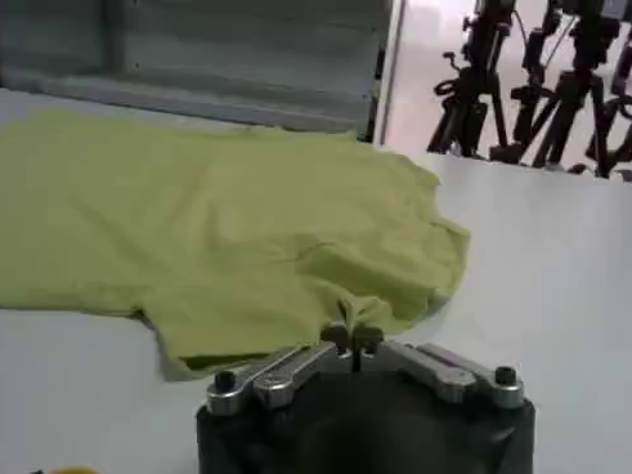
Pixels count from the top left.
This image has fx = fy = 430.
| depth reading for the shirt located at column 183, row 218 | 34.6 centimetres. |
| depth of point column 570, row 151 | 118.6 centimetres. |
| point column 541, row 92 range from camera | 103.8 centimetres. |
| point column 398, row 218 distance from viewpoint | 38.1 centimetres. |
